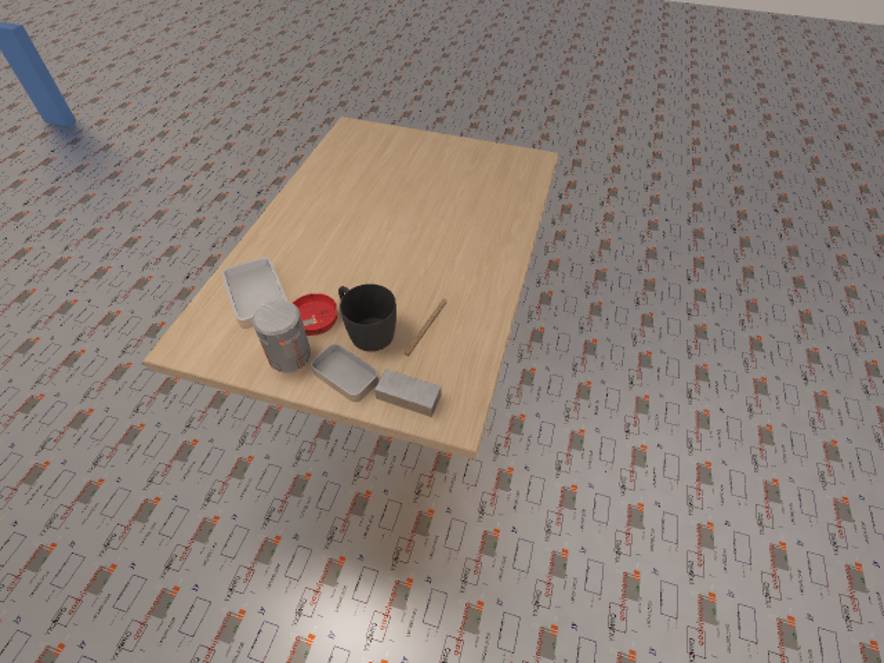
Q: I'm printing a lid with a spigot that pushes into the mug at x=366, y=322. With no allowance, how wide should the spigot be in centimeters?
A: 9
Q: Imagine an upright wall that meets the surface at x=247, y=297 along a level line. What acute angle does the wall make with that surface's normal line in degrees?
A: 0
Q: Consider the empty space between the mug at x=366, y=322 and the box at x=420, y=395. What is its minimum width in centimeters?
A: 6
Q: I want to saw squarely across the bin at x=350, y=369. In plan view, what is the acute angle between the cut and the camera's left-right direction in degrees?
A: 54
